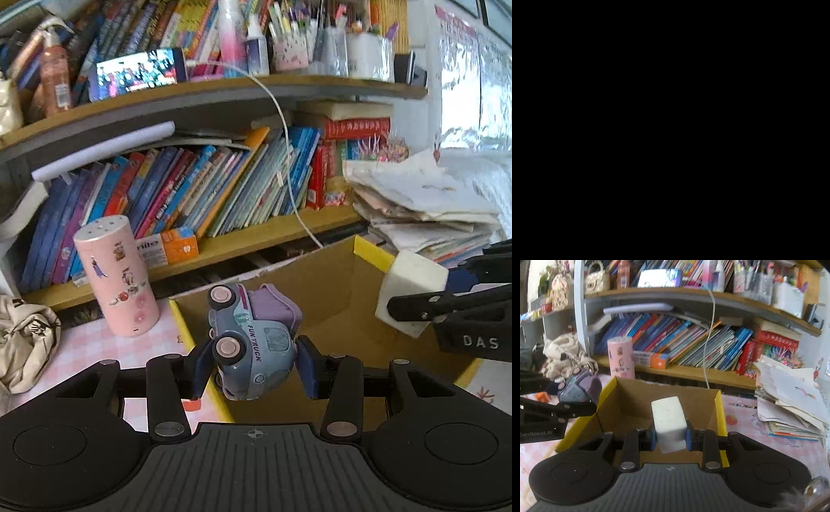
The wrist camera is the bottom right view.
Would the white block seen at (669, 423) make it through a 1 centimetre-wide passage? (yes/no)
No.

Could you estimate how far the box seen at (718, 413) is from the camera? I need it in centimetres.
Its depth is about 25.2 centimetres.

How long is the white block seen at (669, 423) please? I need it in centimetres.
It comes to about 5.1 centimetres.

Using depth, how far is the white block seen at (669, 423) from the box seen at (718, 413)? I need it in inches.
Roughly 6.5 inches.

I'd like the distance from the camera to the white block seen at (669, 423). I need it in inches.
I'd estimate 4.6 inches.

